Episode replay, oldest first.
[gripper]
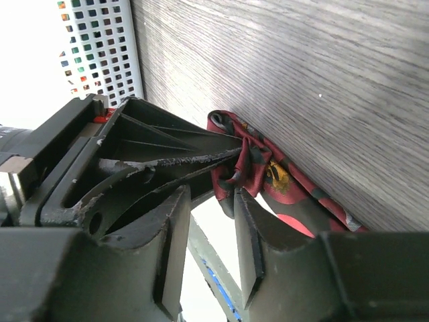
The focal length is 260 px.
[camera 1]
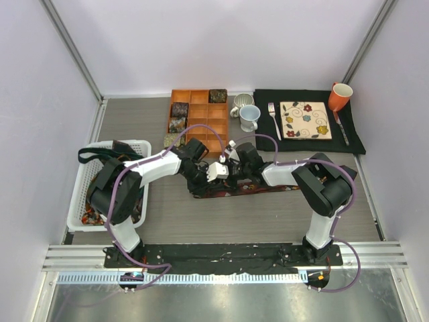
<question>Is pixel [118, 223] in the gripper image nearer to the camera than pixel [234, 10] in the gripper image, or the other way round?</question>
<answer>pixel [118, 223] in the gripper image</answer>
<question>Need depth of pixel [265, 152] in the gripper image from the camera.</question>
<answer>about 158 mm</answer>
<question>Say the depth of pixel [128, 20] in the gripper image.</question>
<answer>about 295 mm</answer>
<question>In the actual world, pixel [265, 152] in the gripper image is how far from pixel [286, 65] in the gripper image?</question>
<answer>about 51 mm</answer>
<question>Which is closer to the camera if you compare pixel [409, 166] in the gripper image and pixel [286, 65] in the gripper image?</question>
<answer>pixel [409, 166] in the gripper image</answer>
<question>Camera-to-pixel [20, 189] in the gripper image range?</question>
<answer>about 80 mm</answer>
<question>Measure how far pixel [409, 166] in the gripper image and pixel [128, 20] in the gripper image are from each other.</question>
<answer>about 308 mm</answer>
